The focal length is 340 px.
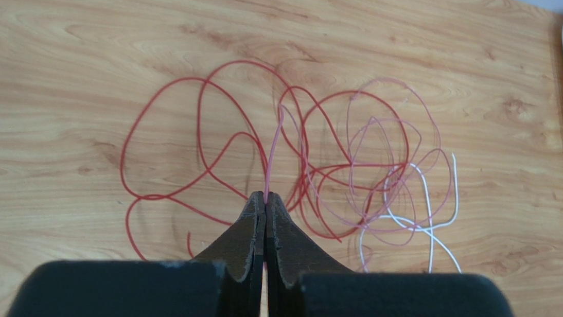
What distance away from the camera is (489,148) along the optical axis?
0.398 metres

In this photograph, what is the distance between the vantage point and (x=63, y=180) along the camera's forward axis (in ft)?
0.747

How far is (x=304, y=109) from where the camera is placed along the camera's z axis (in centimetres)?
31.0

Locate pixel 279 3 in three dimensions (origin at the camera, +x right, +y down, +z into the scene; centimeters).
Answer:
(-0.3, -14.6, 31.5)

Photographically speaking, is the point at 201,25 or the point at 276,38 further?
the point at 276,38

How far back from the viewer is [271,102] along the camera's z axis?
0.298 meters

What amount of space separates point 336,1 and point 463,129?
0.202 m

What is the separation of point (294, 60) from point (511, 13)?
1.101ft

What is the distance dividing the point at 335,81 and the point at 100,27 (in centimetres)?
20.9

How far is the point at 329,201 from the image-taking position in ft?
1.008

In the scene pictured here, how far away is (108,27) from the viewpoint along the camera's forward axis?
25.3 centimetres

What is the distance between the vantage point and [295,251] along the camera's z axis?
84mm

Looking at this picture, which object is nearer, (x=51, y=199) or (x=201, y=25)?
(x=51, y=199)

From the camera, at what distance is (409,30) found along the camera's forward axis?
14.72 inches

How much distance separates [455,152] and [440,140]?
2.4 cm

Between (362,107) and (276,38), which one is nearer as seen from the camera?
(276,38)

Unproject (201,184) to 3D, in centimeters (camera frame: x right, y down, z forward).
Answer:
(-6.4, 2.1, 26.5)
